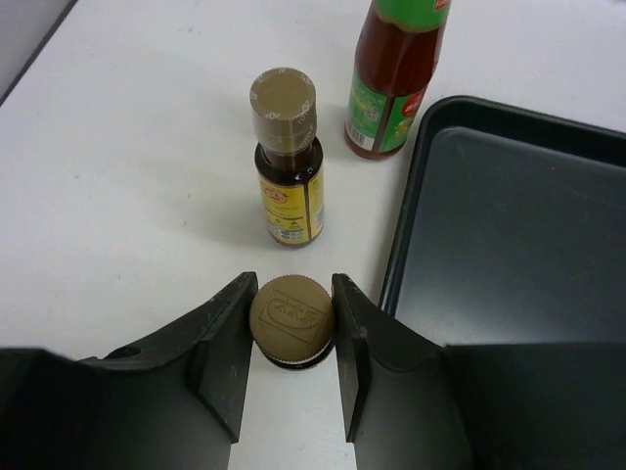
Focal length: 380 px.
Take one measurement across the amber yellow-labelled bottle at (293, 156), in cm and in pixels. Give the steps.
True size ~ 3.6 cm
Edge pixels: (254, 159), (322, 154)
Size in pixels = sqrt((322 - 254)**2 + (159 - 154)**2) = 68 px
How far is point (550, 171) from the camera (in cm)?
31.7
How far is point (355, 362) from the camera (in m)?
0.08
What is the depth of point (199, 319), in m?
0.10
